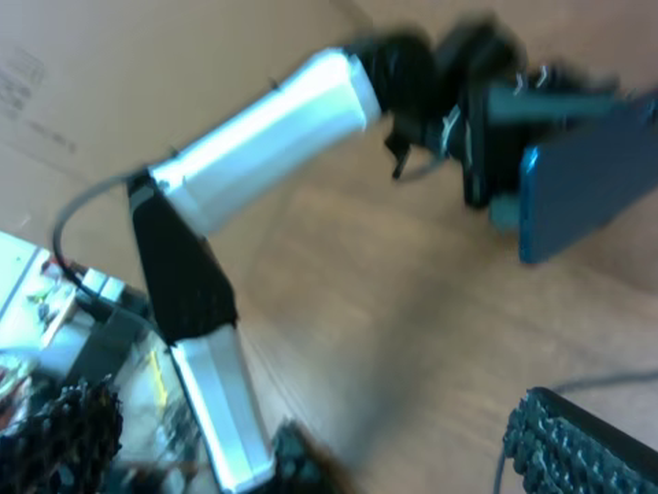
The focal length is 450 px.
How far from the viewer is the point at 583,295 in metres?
0.439

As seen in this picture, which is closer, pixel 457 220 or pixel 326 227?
pixel 457 220

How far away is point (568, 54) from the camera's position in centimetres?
58.4

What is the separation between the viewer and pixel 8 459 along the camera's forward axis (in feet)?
0.206

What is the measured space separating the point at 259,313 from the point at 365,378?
1.116ft

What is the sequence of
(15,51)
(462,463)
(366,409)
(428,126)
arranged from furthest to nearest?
(15,51) > (366,409) > (462,463) > (428,126)

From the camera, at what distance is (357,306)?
681 millimetres

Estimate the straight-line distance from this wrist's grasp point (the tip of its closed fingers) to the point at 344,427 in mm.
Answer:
544

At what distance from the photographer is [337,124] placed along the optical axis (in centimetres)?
33.5

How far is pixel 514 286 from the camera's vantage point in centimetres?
50.0

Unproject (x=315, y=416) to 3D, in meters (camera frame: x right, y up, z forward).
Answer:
(-0.019, -0.246, 0.645)

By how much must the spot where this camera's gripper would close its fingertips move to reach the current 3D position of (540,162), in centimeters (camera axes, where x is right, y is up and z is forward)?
(10.8, 7.7, 12.8)

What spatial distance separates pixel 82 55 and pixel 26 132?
0.146 metres

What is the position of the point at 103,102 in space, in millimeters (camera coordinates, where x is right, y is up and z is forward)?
(-365, 234, 712)

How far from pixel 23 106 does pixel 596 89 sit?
2.449 ft

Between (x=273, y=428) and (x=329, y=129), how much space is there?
536 millimetres

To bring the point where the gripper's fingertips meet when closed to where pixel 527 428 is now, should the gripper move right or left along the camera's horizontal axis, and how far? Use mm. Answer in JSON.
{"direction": "right", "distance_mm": 43}

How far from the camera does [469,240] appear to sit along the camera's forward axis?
1.887 ft

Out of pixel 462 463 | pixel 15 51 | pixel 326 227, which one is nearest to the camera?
pixel 462 463

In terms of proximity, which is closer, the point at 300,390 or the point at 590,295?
the point at 590,295

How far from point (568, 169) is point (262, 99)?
216 mm

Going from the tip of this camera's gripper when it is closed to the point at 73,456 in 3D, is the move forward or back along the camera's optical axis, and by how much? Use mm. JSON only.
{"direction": "back", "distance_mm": 18}

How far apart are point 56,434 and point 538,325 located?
1.544 feet

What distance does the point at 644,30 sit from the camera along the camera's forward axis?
0.514 metres

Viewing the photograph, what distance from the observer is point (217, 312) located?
390 mm

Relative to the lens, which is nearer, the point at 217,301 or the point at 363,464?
the point at 217,301

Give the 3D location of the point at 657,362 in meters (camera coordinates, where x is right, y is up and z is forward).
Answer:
(0.275, -0.097, 0.372)
